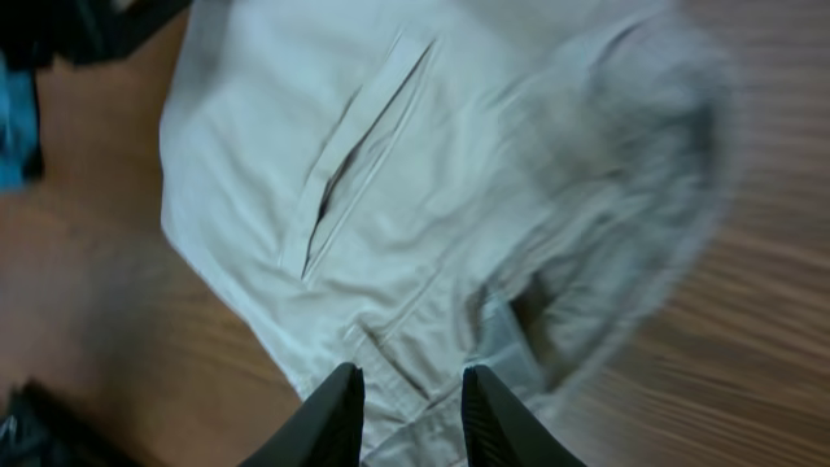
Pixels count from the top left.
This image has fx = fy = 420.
**In this image, is the cloth at <436, 156> less than 10 cm from the tips of the fingers?**
No

